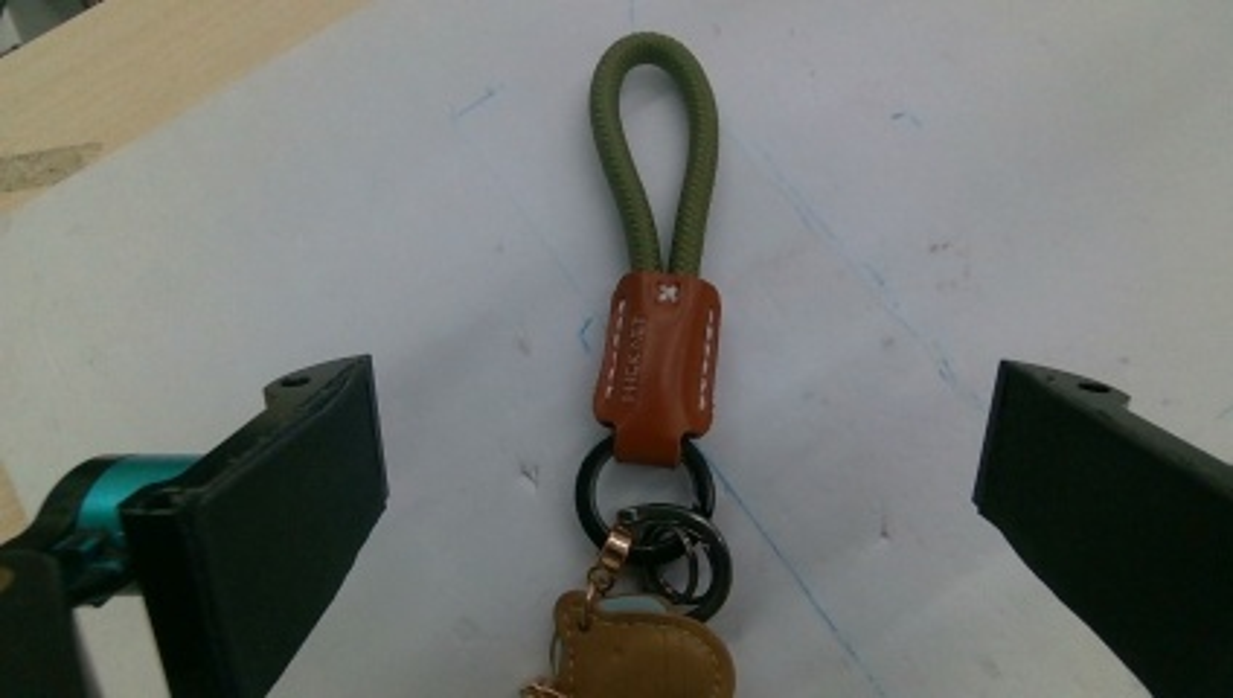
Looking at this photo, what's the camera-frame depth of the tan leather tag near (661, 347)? roughly 127 mm
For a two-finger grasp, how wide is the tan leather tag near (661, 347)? roughly 22 mm
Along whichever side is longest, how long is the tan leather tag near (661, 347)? roughly 39 mm
